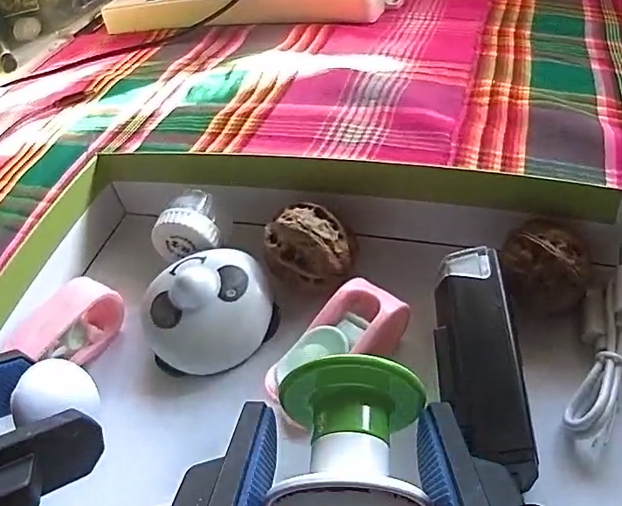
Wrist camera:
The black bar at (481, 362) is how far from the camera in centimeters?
12.6
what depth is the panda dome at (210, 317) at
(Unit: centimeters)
16.5
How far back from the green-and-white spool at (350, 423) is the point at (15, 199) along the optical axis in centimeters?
16.9
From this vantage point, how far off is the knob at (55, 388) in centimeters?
12.2
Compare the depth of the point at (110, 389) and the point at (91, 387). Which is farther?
point at (110, 389)
